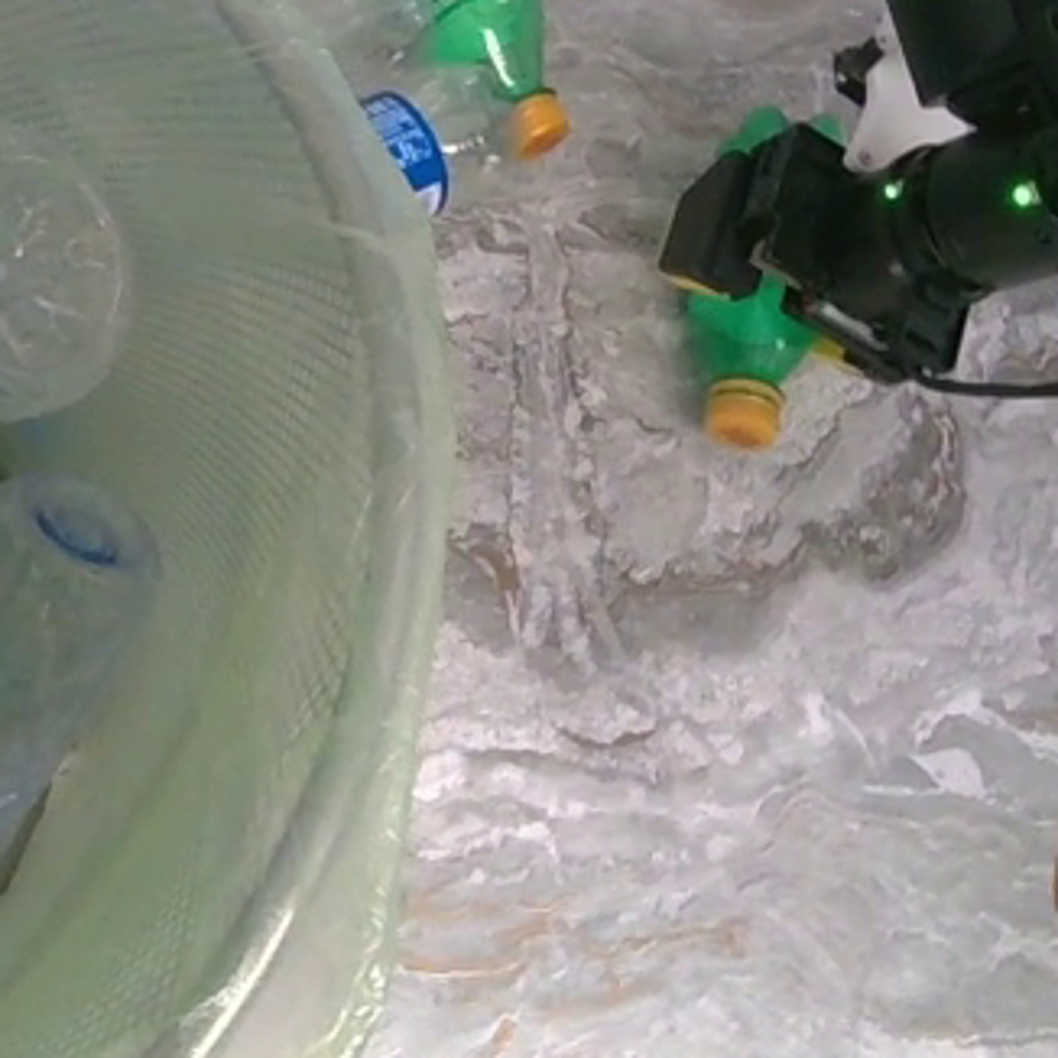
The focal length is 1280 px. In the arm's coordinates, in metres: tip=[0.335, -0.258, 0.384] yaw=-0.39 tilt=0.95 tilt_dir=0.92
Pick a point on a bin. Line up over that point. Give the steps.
Bin: pixel (319, 433)
Going straight down, the gripper lands at: (199, 912)
Offset right in the picture: about 0.018 m
Offset up in the picture: about 0.077 m
Picture right, in the arm's axes = (cos(yaw), sin(yaw)) = (cos(-0.39), sin(-0.39)) = (0.925, -0.380)
Picture up, in the arm's axes = (-sin(yaw), cos(yaw)) = (0.380, 0.925)
Move = offset right * picture right + offset up * picture up = 0.018 * (0.925, -0.380) + 0.077 * (0.380, 0.925) = (0.046, 0.064) m
Goal = tip + move = (0.335, -0.258) + (0.046, 0.064) = (0.381, -0.194) m
Distance to move = sqrt(0.046^2 + 0.064^2) = 0.079 m
Lined up before the move (within 0.02 m)? 0.079 >= 0.02, so no
